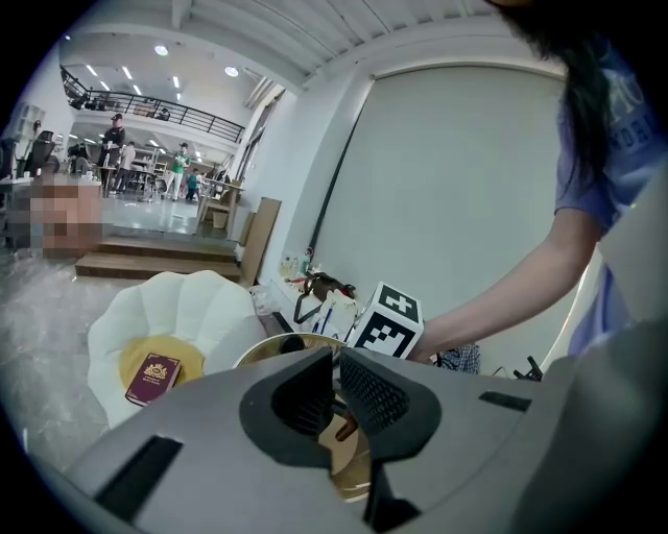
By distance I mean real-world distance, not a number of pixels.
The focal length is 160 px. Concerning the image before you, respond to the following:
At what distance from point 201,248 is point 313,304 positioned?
5.268ft

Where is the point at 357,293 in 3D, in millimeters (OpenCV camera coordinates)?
(142, 176, 1076)

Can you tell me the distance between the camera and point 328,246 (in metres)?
1.295

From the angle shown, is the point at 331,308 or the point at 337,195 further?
the point at 337,195

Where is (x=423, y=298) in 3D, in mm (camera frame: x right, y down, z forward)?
(463, 165, 780)

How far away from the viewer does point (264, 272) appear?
1514 mm

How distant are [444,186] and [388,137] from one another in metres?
0.596

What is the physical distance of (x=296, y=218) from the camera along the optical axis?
4.045 feet

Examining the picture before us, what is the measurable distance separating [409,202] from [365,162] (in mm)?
523

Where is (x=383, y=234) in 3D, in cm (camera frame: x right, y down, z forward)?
(29.4, -21.6, 96.2)

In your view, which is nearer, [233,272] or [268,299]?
[268,299]

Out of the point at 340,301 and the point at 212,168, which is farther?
the point at 212,168

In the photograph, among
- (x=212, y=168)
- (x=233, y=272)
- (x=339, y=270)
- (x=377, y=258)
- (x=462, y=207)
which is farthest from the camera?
(x=212, y=168)

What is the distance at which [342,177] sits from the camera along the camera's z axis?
1219 millimetres

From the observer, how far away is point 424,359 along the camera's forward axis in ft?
0.621

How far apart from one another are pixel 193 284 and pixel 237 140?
6881mm

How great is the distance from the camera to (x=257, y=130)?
3.741 meters

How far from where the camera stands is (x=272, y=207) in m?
1.503

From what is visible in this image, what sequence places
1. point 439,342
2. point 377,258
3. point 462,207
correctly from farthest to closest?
point 377,258 → point 462,207 → point 439,342

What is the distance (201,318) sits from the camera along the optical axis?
2.030ft

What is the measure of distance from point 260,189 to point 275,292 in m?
1.456

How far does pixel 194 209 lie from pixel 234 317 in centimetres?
396.8

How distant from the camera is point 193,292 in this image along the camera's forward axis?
2.122ft
